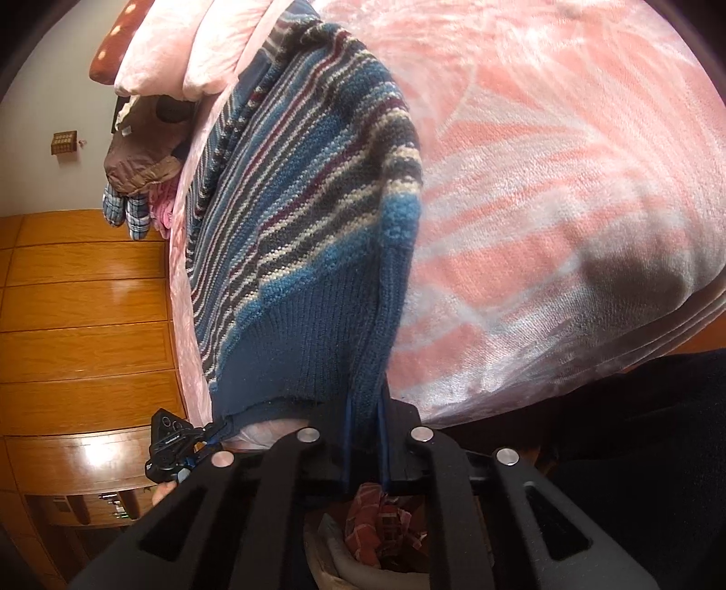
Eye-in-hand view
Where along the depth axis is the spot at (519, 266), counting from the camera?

8.1 centimeters

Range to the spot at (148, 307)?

173.7 centimeters

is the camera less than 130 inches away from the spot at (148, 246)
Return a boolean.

True

